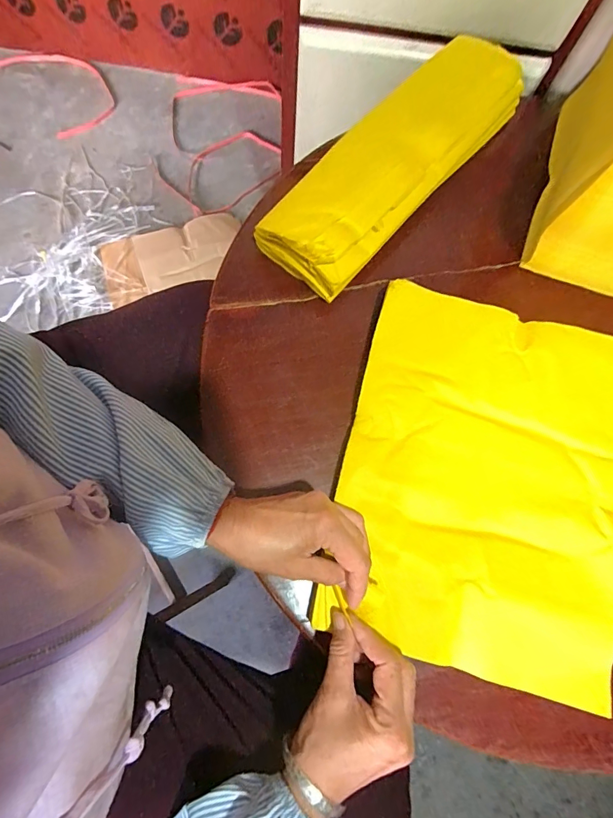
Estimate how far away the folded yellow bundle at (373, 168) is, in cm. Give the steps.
Edges: (505, 49), (287, 272)
Real size ≈ 35.0 cm
Size in pixels = √((505 - 287)² + (272 - 49)²) = 312 px
Focal length ≈ 400 px
Depth = focal length · real size / size in pixels = 400 · 35.0 / 312 = 44.9 cm
